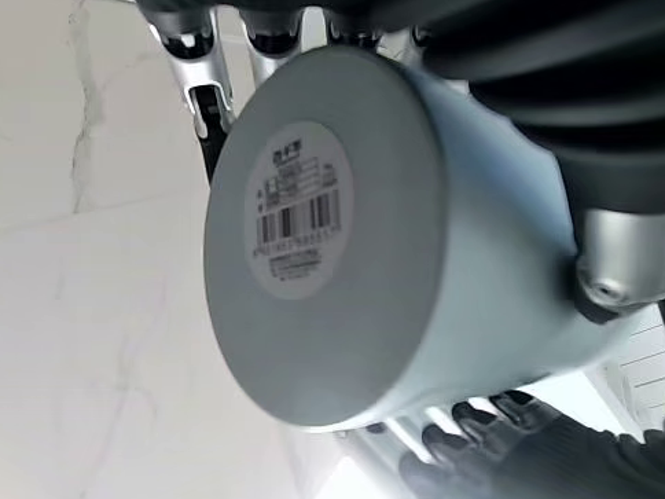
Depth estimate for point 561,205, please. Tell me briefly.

The camera is separated from point 561,205 by 9.4 cm.

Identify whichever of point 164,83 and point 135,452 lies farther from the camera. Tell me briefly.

In this photo, of point 164,83 and point 135,452, the more distant one is point 164,83.

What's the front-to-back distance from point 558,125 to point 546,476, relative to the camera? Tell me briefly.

Depth-wise, point 546,476 exceeds point 558,125 by 5.9 cm.

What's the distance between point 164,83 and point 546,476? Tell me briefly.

The actual distance between point 164,83 and point 546,476 is close to 134.4 cm.

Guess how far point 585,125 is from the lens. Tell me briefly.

The range from the camera to point 585,125 is 5.9 cm.

